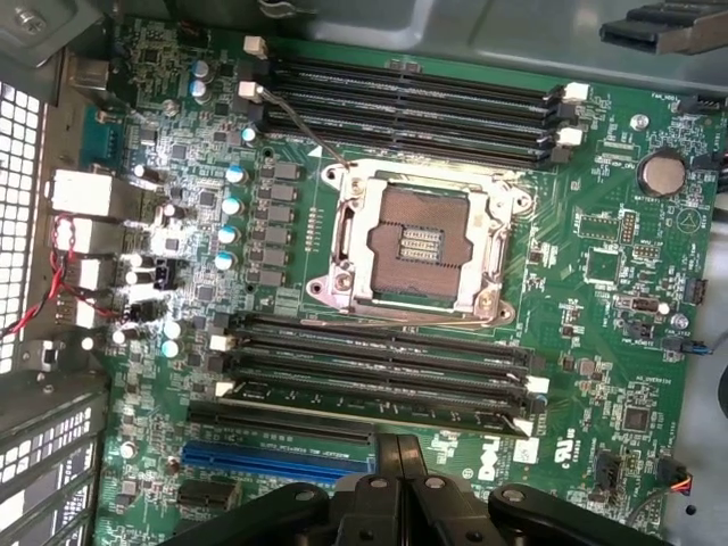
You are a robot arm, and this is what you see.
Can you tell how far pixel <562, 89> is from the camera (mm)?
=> Approximately 205 millimetres.
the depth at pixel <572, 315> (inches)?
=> I'd say 8.8 inches.
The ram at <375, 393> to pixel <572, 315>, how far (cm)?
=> Close to 10.6 centimetres.
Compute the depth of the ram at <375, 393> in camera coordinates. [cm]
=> 22.0 centimetres, roughly.
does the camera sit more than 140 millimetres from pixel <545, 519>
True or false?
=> False
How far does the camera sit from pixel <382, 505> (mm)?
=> That's 95 millimetres.
